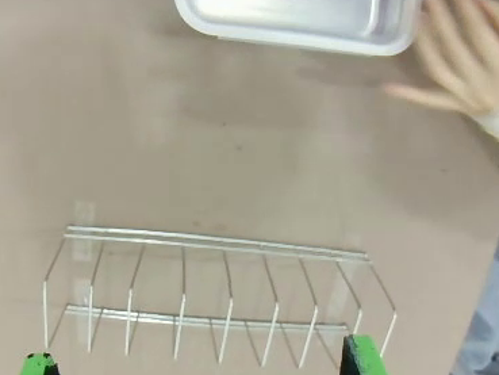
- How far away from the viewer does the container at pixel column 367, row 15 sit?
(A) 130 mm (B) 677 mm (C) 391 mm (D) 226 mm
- C
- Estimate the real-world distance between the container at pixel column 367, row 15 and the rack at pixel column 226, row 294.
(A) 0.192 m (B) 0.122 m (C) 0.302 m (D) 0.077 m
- C
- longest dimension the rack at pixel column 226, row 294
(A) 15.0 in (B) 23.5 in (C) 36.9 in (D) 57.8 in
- A
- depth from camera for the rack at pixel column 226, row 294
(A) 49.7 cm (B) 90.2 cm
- A
